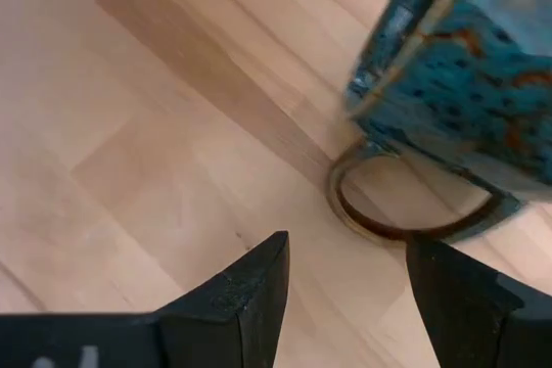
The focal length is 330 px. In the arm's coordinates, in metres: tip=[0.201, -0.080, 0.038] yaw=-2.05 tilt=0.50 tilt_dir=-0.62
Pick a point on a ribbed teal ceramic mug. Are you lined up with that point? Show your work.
Ribbed teal ceramic mug: pixel (458, 85)
Where the gripper would land: (334, 237)
Offset right in the image ≈ 0.024 m
Offset up in the image ≈ 0.042 m
Image right, in the arm's axes = (cos(yaw), sin(yaw)) = (cos(-2.05), sin(-2.05)) = (-0.461, -0.887)
Image up, in the arm's axes = (-sin(yaw), cos(yaw)) = (0.887, -0.461)
Move = offset right × image right + offset up × image up = 0.024 × (-0.461, -0.887) + 0.042 × (0.887, -0.461) = (0.026, -0.041) m
New position = tip + move = (0.201, -0.080) + (0.026, -0.041) = (0.227, -0.121) m
Distance to move = √(0.026² + (-0.041)²) = 0.049 m
Lined up (within 0.02 m)? 0.049 ≥ 0.02, so no
